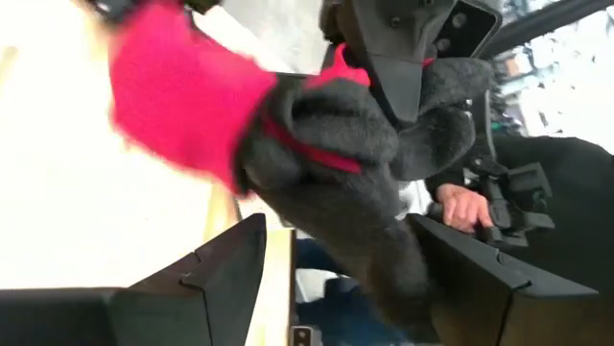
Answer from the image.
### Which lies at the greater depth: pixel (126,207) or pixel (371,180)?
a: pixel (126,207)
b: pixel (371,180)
a

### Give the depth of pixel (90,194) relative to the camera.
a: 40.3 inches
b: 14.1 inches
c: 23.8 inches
b

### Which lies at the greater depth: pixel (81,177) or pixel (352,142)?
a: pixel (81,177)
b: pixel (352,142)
a

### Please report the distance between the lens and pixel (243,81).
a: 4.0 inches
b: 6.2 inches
a

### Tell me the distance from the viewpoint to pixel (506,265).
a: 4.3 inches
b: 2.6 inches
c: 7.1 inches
b

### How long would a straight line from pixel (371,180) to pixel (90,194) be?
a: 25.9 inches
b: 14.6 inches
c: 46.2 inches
b

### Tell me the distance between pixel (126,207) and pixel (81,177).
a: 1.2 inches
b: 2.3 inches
b

